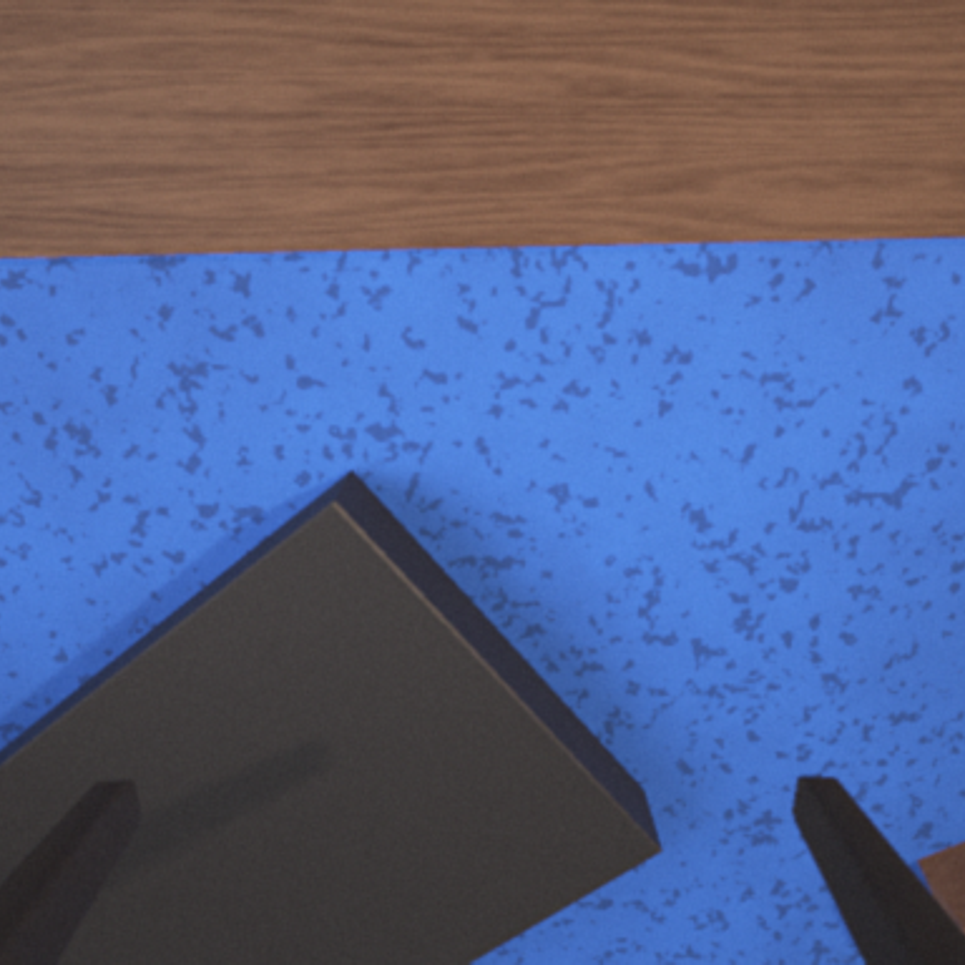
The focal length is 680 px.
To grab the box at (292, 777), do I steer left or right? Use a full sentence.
To grasp the box at (292, 777), the jaws have to slide left.
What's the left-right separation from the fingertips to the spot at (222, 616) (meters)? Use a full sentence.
The left/right gap between the gripper fingers and the spot at (222, 616) measures 0.070 m to the left.
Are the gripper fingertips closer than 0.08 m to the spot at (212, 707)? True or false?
false
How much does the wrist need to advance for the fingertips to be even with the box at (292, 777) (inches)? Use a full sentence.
For the fingertips to be even with the box at (292, 777), the arm must advance 2.9 in.
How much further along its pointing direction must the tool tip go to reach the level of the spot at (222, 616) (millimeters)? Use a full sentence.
The axial distance from the jaws to the spot at (222, 616) is 74 mm.
